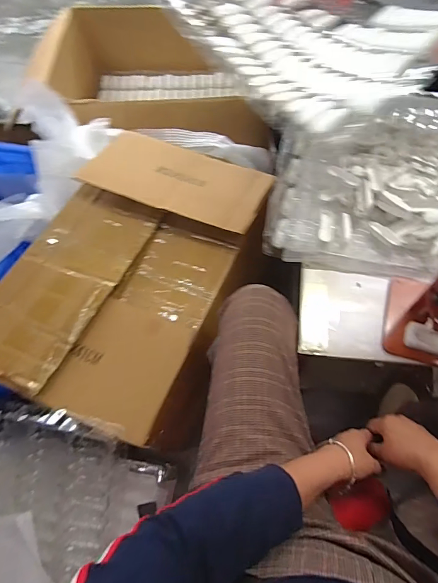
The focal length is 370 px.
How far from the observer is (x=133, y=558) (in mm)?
338

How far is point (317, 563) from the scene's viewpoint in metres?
0.381

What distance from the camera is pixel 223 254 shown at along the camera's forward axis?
79.3 cm

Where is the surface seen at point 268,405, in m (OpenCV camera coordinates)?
(0.072, 0.150, 0.513)

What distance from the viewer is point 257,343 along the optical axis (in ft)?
1.773

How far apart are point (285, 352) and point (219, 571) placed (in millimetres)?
262

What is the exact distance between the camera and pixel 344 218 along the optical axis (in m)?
0.629

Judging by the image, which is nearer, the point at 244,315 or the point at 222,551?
the point at 222,551

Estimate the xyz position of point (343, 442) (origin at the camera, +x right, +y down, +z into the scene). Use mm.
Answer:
(174, 204, 511)

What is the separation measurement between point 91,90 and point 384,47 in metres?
1.091

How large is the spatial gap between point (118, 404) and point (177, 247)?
0.319 metres

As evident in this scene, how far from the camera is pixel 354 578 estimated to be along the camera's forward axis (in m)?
0.366

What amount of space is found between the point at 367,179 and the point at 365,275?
176 millimetres

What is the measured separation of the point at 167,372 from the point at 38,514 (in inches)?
11.09

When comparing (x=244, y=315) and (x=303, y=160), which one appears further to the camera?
(x=303, y=160)

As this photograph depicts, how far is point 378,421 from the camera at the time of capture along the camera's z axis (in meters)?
0.553

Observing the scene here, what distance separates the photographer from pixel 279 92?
1.865 feet

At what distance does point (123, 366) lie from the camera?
29.78 inches

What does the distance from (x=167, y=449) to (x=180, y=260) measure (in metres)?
0.361

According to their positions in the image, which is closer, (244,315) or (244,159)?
(244,315)

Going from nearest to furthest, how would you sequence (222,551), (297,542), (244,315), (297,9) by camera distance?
(222,551)
(297,542)
(244,315)
(297,9)

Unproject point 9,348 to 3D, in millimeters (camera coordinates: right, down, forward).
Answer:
(-359, 93, 753)

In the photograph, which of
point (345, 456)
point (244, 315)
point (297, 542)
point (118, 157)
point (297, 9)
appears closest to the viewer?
point (297, 542)
